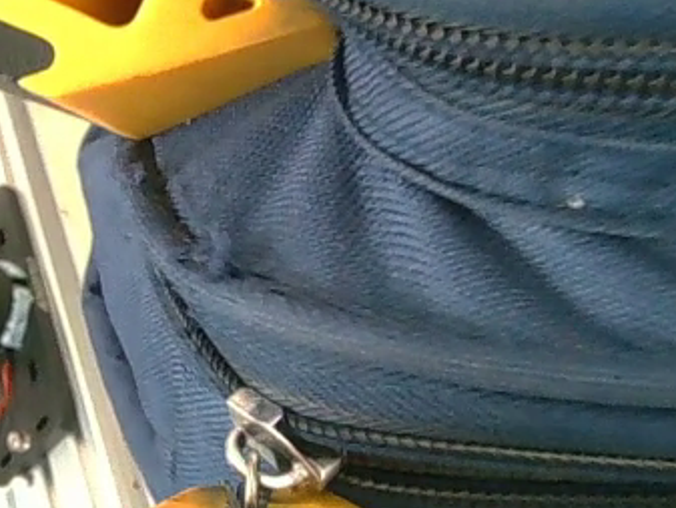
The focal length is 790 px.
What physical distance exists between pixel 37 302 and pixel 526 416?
0.418 meters

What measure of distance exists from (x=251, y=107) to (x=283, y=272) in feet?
0.067

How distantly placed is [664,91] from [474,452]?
0.139 feet

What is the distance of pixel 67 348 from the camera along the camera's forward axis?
0.432 metres

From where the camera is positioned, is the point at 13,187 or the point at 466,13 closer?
the point at 466,13

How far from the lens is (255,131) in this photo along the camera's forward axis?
0.301 ft

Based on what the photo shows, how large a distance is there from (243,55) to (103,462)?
0.348 meters

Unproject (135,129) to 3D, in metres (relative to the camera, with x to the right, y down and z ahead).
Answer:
(-0.025, -0.015, 0.094)

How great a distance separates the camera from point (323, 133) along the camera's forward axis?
0.287 feet

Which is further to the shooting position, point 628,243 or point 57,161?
point 57,161

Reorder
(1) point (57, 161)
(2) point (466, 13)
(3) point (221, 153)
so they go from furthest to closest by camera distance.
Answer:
(1) point (57, 161) > (3) point (221, 153) > (2) point (466, 13)

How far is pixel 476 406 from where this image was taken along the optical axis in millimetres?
87

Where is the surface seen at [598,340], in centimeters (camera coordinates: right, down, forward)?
(2.7, 0.9, 8.4)

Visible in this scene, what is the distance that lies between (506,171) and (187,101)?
37 mm

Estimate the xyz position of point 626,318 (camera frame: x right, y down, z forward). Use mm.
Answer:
(29, 7, 83)

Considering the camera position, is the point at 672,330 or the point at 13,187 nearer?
the point at 672,330

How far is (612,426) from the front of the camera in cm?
8.8

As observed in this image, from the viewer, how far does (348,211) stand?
0.087 meters

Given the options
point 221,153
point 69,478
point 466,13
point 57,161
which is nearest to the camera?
point 466,13

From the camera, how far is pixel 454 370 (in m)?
0.084

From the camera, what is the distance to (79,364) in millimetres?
422

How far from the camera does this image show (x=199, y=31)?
0.081 metres

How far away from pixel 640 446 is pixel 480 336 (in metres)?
0.022
